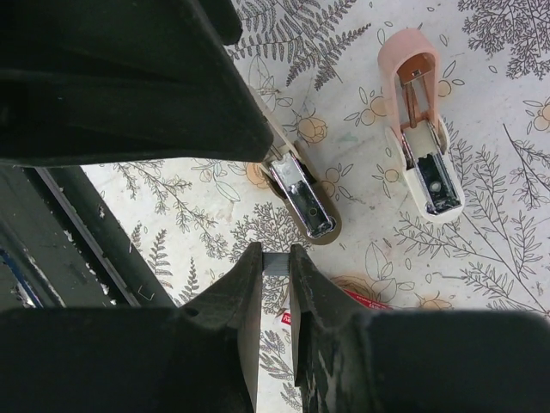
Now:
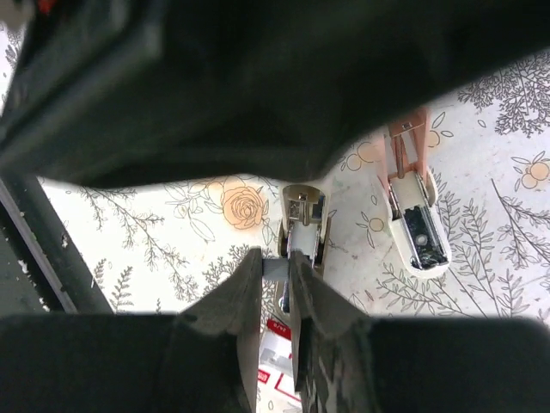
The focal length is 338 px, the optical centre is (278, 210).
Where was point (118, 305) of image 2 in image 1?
[156, 266]
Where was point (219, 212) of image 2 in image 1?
[242, 173]
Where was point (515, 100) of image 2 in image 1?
[526, 42]
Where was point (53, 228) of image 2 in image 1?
[91, 200]
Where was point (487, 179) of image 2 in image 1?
[499, 124]
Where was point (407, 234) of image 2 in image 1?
[421, 182]
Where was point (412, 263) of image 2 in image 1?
[427, 210]
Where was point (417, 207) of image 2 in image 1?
[430, 155]
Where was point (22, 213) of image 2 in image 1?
[61, 189]
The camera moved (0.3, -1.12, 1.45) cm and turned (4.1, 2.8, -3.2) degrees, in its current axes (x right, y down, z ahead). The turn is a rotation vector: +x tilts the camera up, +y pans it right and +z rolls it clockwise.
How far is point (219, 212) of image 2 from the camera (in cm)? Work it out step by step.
In image 1: (242, 173)
Lens distortion: small
Without the rotation = (242, 173) rotated by (-4.1, -2.8, 3.2) degrees = (227, 195)
Parallax in y = 195 − 212 = -17 px
Pixels from centre = 195 − 210 = -15 px
Depth = (focal length × move down − pixels from centre × move ahead) / parallax = (338 × (-1.12) − (-15) × 1.45) / (-17) = (-378.56 − (-21.75)) / (-17) = -356.81 / (-17) = 21.0 cm
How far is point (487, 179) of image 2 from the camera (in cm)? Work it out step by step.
In image 1: (499, 124)
Lens distortion: small
Without the rotation = (499, 124) rotated by (-4.1, -2.8, 3.2) degrees = (477, 163)
Parallax in y = 163 − 179 = -16 px
Pixels from centre = 163 − 210 = -47 px
Depth = (focal length × move down − pixels from centre × move ahead) / parallax = (338 × (-1.12) − (-47) × 1.45) / (-16) = (-378.56 − (-68.15)) / (-16) = -310.41 / (-16) = 19.4 cm
